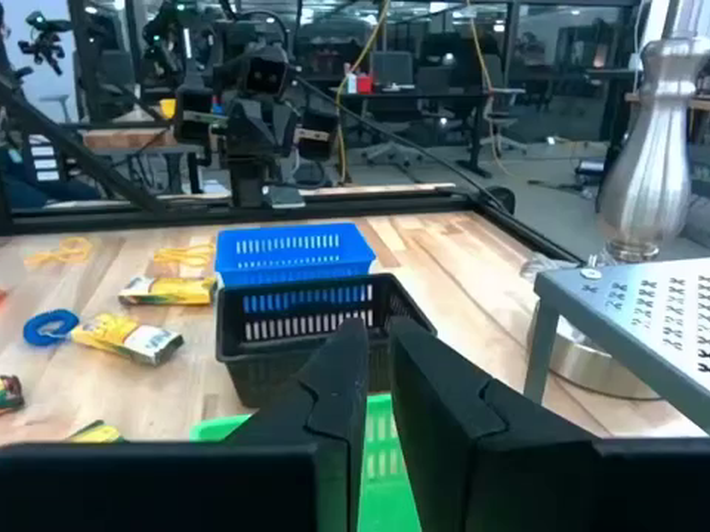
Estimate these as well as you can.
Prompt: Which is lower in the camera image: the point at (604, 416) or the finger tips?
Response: The point at (604, 416)

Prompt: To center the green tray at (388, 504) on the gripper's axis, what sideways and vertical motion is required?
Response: Right: 15 mm, down: 163 mm

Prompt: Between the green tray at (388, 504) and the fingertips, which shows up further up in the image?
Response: The fingertips

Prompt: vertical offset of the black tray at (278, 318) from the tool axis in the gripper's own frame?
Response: Down: 139 mm

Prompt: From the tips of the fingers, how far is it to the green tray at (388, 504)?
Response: About 194 mm

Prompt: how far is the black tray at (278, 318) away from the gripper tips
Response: About 320 mm

